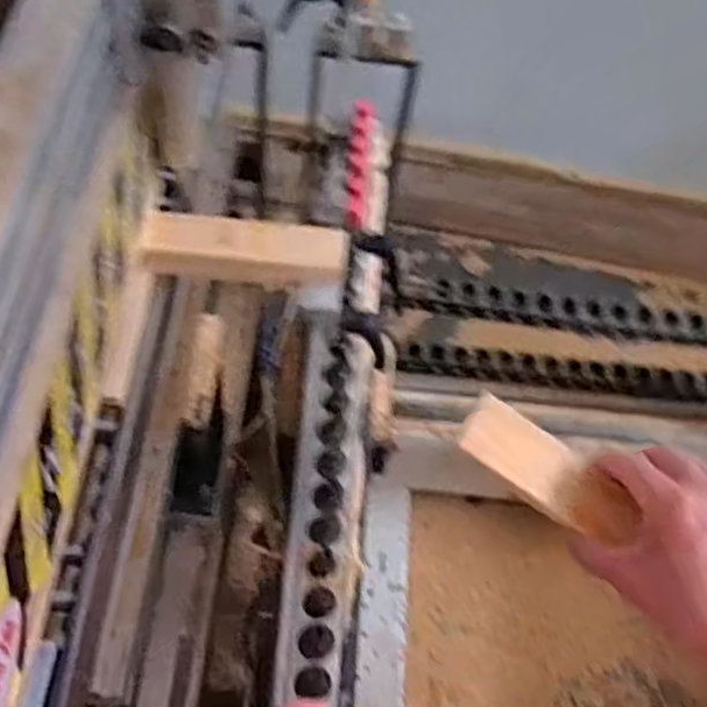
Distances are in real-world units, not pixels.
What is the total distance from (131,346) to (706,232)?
1588 mm

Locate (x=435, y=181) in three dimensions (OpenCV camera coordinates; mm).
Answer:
(178, -378, 1776)

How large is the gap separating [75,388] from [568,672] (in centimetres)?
118.1

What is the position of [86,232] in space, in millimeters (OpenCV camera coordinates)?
(-164, -74, 475)

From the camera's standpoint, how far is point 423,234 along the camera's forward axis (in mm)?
1825

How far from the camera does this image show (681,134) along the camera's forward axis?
2.087 metres

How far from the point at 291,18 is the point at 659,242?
1.190 m

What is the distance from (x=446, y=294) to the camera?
4.461 feet

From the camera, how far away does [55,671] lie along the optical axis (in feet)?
1.492

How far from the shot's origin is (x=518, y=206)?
1.821 meters

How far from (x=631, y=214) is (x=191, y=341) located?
4.380ft

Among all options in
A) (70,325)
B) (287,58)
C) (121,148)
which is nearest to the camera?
(70,325)

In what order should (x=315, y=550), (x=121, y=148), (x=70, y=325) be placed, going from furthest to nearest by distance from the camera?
1. (x=315, y=550)
2. (x=121, y=148)
3. (x=70, y=325)

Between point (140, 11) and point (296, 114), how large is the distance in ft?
1.776

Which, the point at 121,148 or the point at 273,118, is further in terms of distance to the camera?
the point at 273,118

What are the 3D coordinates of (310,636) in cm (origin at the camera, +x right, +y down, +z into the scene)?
(-3.4, 22.4, 59.3)

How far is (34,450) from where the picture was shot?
1.332ft

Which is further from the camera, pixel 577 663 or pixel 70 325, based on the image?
pixel 577 663

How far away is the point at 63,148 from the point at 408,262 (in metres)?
1.455

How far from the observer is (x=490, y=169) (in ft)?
5.807

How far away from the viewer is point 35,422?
0.407 m

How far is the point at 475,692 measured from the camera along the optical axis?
4.369 ft

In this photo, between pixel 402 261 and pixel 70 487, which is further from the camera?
pixel 402 261
